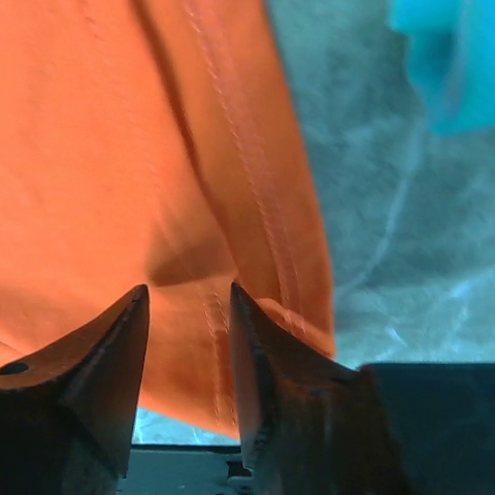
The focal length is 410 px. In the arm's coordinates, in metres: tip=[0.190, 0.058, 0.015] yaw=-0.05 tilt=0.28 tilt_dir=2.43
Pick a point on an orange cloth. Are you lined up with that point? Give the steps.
Orange cloth: pixel (68, 152)
Spot straight below the gripper: (190, 287)
Offset right in the image ~ -0.038 m
Offset up in the image ~ 0.051 m
Image right, in the arm's axes = (cos(yaw), sin(yaw)) = (cos(-0.05), sin(-0.05)) = (0.999, -0.050)
Image up, in the arm's axes = (-sin(yaw), cos(yaw)) = (0.050, 0.999)
Move = offset right * image right + offset up * image up = -0.038 * (0.999, -0.050) + 0.051 * (0.050, 0.999) = (-0.035, 0.053) m
Target = tip + move = (0.190, 0.058) + (-0.035, 0.053) = (0.155, 0.111) m
Distance to move = sqrt((-0.035)**2 + 0.053**2) = 0.064 m
Lined up (within 0.02 m)? 0.064 >= 0.02, so no
